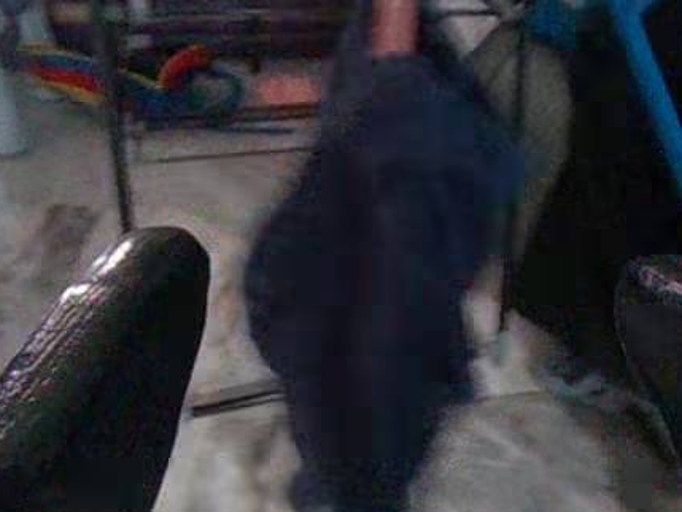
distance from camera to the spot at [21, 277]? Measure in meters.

The depth is 1.142 m.

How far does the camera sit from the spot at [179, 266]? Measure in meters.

Around 0.090 m.

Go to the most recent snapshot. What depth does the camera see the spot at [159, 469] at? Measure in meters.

0.085 m from the camera.

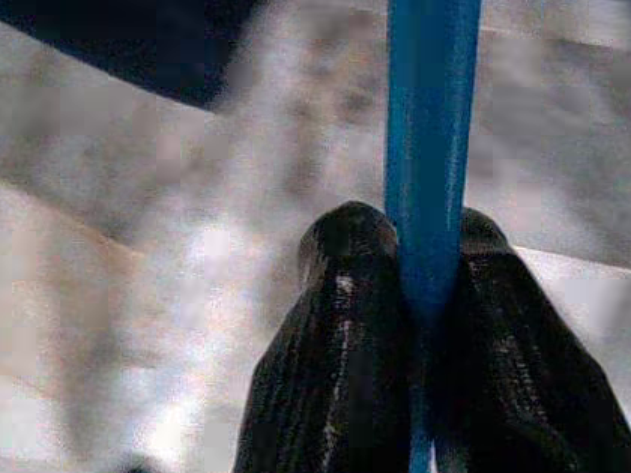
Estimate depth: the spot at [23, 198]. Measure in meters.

About 0.863 m.

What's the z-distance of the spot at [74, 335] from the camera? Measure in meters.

Around 0.810 m.

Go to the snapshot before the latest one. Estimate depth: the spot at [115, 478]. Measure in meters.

The depth is 0.072 m.

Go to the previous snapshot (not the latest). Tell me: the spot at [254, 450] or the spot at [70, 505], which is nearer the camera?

The spot at [70, 505] is closest.

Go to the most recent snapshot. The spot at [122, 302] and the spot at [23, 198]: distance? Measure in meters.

The distance is about 0.216 m.

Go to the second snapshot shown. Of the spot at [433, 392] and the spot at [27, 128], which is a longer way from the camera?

the spot at [27, 128]

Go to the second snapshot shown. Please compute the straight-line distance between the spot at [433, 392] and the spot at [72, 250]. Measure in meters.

About 0.834 m apart.

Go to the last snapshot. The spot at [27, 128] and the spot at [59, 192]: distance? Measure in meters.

I get 0.113 m.

